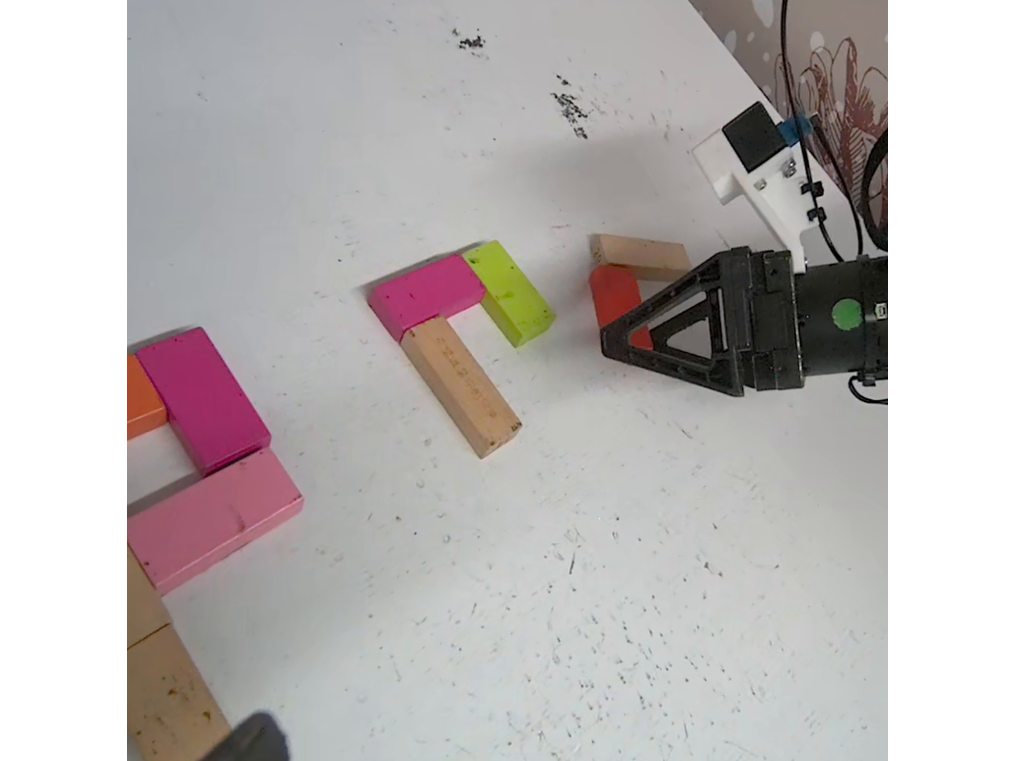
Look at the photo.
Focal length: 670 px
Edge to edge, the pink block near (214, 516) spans 0.03 metres.
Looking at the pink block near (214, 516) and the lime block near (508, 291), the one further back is the lime block.
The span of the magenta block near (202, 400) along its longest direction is 0.06 metres.
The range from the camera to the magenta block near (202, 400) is 0.29 metres.
